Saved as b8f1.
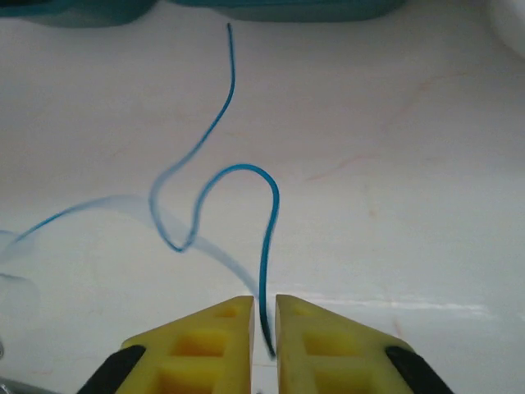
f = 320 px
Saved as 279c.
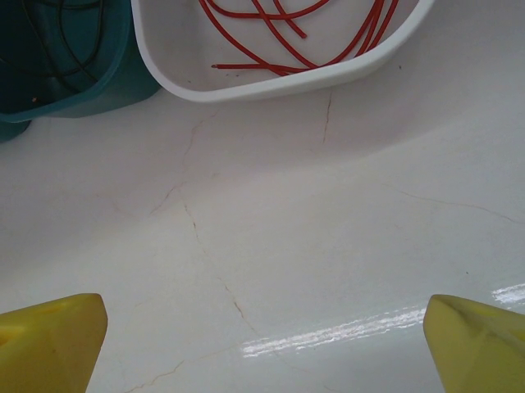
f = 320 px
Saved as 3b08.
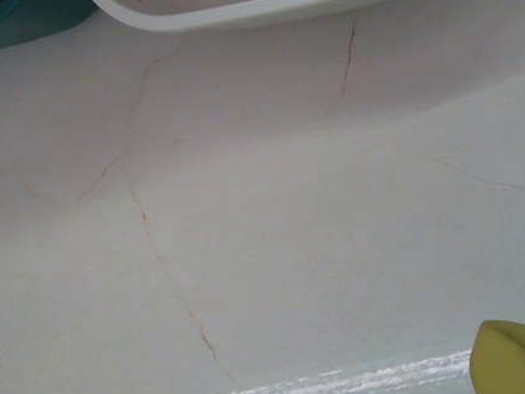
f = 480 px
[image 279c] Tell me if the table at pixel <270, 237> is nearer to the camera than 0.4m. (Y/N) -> Y.
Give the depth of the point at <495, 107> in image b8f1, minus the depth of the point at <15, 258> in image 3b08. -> -0.129m.
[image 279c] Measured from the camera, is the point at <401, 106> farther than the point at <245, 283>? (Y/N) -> N.
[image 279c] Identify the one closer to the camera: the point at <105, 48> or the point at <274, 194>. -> The point at <274, 194>.
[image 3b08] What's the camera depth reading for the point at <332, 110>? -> 0.218m.
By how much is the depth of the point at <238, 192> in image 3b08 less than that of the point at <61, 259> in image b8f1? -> 0.079m.
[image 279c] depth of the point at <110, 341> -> 0.302m.
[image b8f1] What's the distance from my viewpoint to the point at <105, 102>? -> 0.262m.
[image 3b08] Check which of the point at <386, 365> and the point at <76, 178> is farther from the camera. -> The point at <76, 178>.
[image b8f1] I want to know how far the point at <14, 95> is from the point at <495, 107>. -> 0.384m.
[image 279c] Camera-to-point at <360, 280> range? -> 0.219m.
